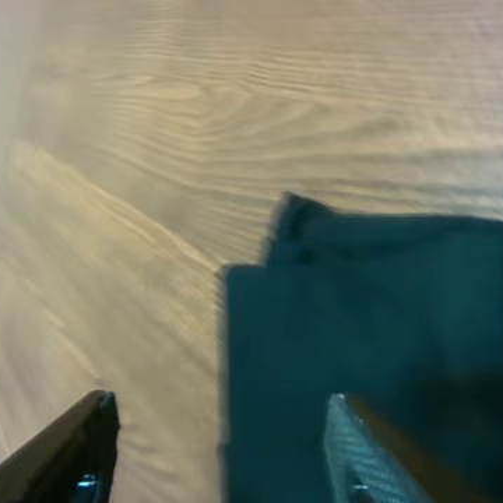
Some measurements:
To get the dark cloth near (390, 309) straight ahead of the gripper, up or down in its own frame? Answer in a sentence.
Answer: For pointing at the dark cloth near (390, 309), the required vertical shift in the gripper's own frame is down.
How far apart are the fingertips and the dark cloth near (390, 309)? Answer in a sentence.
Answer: Measured at the fingertips, my distance to the dark cloth near (390, 309) is 153 millimetres.
